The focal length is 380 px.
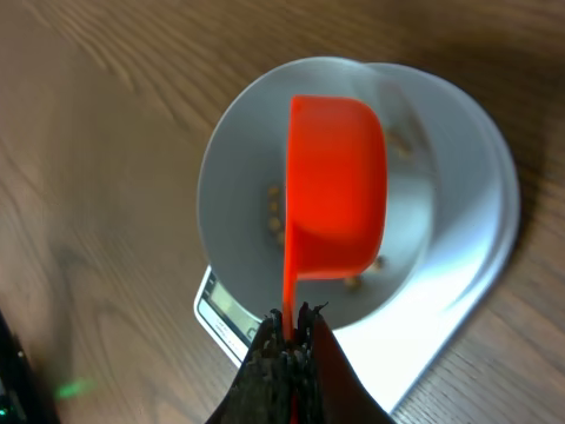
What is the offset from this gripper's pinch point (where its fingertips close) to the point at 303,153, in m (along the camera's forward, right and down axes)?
(0.003, 0.005, -0.049)

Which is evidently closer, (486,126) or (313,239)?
(313,239)

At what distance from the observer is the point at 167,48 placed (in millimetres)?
351

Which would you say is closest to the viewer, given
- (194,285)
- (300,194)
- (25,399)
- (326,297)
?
(300,194)

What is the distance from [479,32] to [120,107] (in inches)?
12.94

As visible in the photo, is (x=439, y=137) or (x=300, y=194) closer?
(x=300, y=194)

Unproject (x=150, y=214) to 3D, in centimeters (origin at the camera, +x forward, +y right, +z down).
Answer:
(35.3, -12.3, 0.3)

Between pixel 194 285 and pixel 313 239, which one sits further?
pixel 194 285

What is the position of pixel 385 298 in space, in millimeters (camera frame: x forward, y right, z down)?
(149, 40, 34)

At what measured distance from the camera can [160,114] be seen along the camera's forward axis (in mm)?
352

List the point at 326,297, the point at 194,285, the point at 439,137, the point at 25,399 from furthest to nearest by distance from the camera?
the point at 25,399 → the point at 194,285 → the point at 326,297 → the point at 439,137

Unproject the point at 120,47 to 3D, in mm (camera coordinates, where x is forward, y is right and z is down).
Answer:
(395, -169, -171)

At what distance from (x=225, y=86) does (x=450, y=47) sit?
0.169 meters

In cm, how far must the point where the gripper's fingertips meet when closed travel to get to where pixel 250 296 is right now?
9.3

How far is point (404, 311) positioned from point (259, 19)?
0.235 metres

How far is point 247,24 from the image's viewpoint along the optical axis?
11.69 inches

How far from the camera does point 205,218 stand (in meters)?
0.199

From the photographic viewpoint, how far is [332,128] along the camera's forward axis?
10.1 centimetres

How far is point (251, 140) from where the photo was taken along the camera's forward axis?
20.5 cm

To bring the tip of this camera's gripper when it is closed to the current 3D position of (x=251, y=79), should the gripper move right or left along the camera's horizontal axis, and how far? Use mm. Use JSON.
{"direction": "left", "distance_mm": 24}

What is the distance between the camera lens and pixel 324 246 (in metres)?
0.096

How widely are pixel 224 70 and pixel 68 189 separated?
25.5 cm

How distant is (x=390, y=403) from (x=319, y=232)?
0.151 meters

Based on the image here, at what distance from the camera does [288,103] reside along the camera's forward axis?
0.624 feet

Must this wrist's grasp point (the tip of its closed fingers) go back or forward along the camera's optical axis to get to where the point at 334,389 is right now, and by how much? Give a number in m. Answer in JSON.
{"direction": "back", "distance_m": 0.033}

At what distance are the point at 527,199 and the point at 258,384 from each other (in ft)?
0.582

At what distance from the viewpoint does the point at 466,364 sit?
7.87 inches
